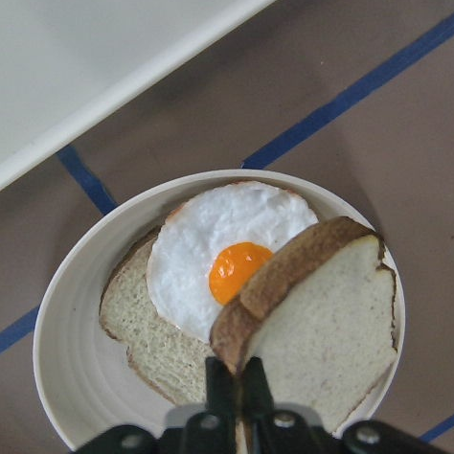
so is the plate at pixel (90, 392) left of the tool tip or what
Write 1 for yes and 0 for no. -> 1
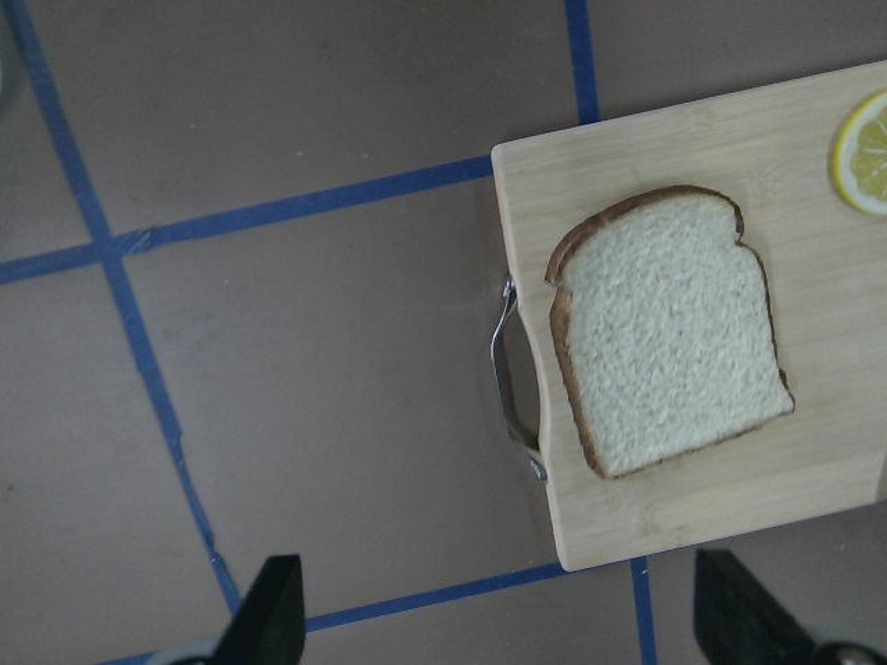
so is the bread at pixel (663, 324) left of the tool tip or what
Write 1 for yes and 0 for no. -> 0
